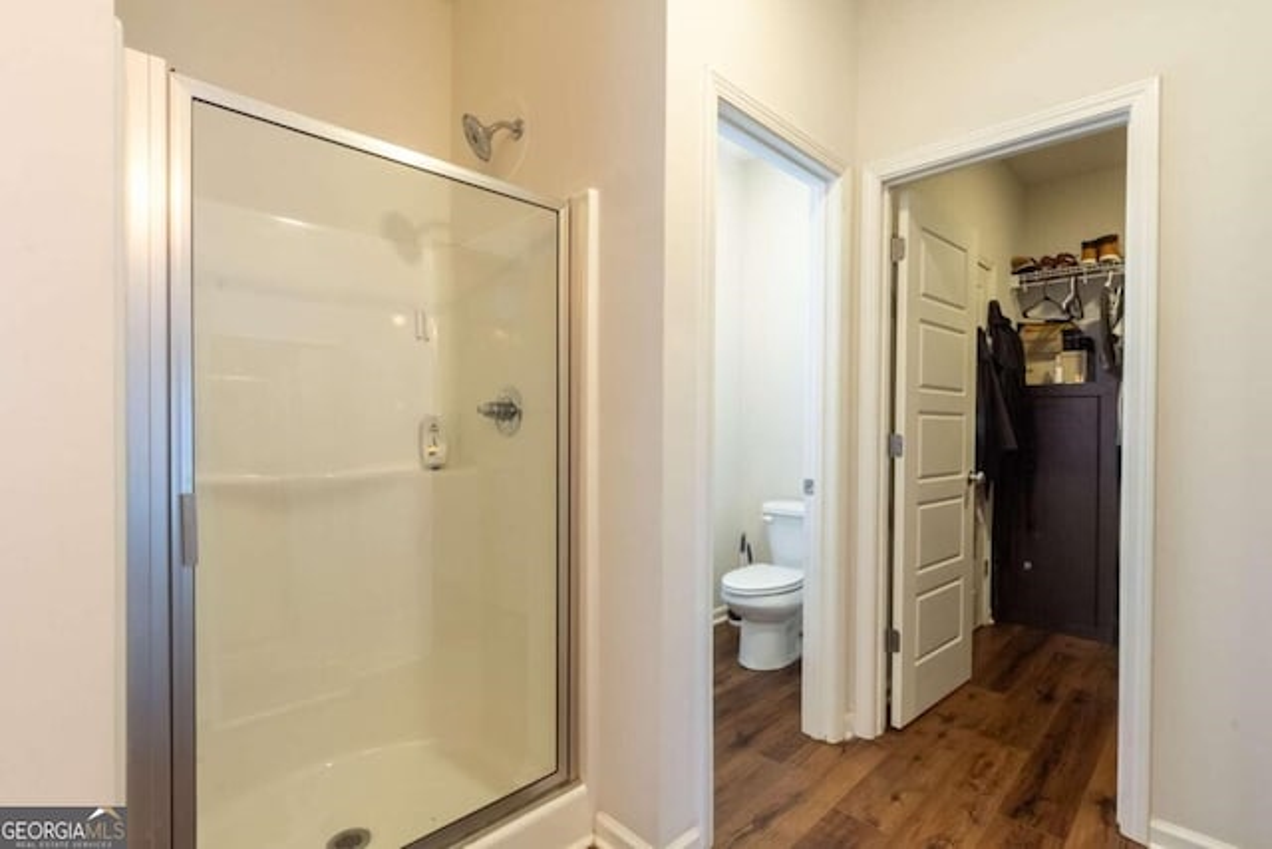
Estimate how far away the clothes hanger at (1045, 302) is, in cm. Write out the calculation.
Edge pixels: (1021, 313), (1069, 313)
Actual size ~ 28.0 cm
Apparent size = 1069 - 1021 = 48 px
Focal length ~ 600 px
Depth = focal length * actual size / apparent size = 600 * 28.0 / 48 = 350.0 cm
